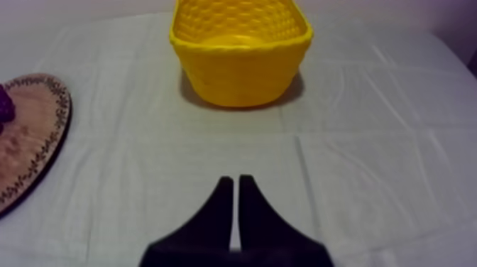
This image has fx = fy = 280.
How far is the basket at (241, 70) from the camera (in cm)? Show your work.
Actual size ≈ 15.4 cm
Edges: (176, 53), (305, 53)
Apparent size = 305 − 176 = 129 px
Depth = focal length × actual size / apparent size = 280 × 15.4 / 129 = 33.4 cm
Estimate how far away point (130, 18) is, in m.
0.540
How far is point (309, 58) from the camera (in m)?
0.461
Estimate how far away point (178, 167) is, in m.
0.301
